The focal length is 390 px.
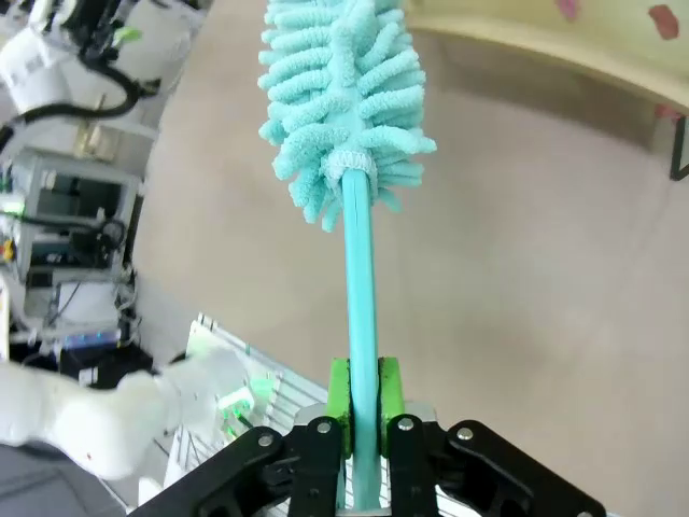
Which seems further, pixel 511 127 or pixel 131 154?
pixel 131 154

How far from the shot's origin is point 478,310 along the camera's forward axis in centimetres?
40.9

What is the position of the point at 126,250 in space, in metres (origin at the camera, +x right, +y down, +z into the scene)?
(-1.266, -0.115, 2.186)

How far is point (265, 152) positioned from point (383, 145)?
0.47 m

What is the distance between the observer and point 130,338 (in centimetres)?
218.8

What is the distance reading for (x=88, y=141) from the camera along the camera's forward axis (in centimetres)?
206.1

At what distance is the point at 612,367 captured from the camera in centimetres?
32.6

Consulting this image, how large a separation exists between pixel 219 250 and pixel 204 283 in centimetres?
6.9

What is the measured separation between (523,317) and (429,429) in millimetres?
327

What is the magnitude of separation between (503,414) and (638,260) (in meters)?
0.22

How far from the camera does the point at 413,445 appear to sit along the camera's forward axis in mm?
95

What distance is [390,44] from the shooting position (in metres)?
0.15

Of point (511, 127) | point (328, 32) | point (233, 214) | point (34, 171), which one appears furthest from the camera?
point (34, 171)

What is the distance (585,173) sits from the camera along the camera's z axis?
34.0cm

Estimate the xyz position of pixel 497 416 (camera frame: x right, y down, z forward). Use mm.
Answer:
(185, 165, 394)

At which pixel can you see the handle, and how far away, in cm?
[363, 311], 13.0 cm

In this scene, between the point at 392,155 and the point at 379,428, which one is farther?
the point at 392,155

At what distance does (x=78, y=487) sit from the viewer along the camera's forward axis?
246.0cm
